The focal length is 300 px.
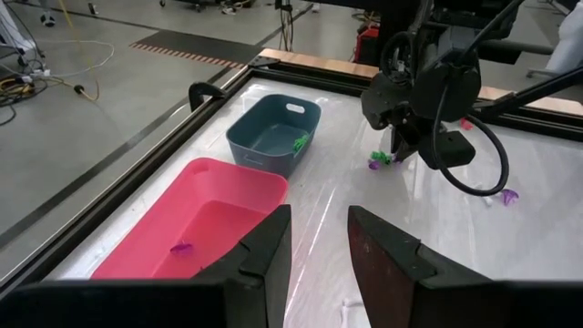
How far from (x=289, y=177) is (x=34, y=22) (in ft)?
14.092

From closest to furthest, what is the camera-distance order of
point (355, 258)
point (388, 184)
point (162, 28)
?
point (355, 258), point (388, 184), point (162, 28)

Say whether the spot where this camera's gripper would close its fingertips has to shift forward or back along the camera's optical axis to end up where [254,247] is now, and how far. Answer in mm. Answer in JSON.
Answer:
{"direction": "back", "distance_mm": 38}

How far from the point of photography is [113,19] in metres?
3.470

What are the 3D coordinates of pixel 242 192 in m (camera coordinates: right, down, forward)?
(-0.065, 0.033, 0.375)

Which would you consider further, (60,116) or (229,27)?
(229,27)

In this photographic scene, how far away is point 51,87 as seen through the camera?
2.305 m

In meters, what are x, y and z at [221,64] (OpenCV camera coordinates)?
(-0.657, -0.931, 2.673)

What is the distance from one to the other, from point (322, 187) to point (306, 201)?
0.119ft

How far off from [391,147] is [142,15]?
163.23 inches

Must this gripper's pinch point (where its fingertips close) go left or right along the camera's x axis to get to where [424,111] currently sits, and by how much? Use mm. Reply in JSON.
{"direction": "right", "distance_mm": 119}

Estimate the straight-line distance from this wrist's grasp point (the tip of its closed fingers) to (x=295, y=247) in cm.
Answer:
25.4

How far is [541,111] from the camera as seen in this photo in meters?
0.571

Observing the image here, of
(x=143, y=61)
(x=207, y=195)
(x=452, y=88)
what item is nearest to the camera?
(x=452, y=88)

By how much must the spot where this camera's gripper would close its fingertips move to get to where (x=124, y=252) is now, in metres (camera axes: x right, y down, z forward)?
(-0.170, 0.062, 0.166)

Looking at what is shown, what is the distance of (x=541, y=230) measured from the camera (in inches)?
15.06

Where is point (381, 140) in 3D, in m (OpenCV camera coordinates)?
(0.152, -0.045, 0.514)

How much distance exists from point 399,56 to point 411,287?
34.4 centimetres

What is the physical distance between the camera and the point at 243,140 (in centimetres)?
46.5

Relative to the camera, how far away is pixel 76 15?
351.1cm

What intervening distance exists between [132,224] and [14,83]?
9.244ft

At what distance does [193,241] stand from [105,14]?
436.9cm

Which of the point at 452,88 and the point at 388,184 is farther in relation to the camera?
the point at 388,184

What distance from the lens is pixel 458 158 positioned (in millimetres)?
343

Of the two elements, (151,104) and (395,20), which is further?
(151,104)

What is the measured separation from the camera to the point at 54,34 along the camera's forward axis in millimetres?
3051

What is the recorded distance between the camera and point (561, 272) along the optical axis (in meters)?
0.337
